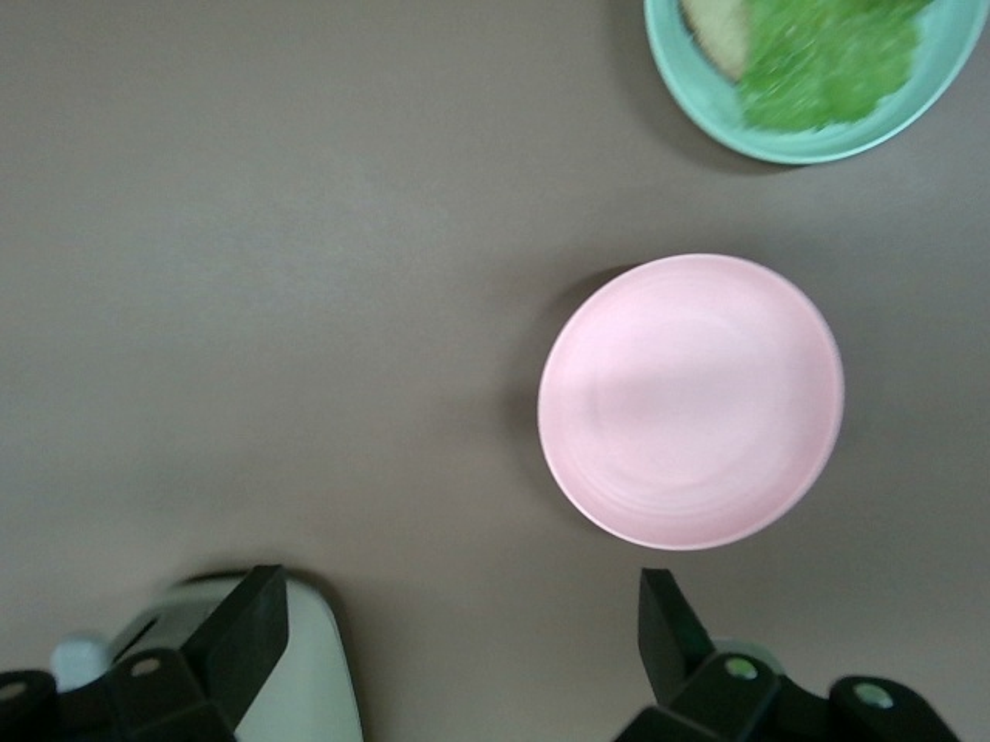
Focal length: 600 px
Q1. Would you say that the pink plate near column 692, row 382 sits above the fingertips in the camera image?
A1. Yes.

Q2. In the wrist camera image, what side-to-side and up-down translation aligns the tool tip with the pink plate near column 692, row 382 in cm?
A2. Slide 14 cm right and 4 cm up.

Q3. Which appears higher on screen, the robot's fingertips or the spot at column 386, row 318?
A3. In the photo, the spot at column 386, row 318 appears higher than the robot's fingertips.

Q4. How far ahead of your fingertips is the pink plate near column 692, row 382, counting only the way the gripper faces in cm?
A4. 25 cm in the pointing direction.

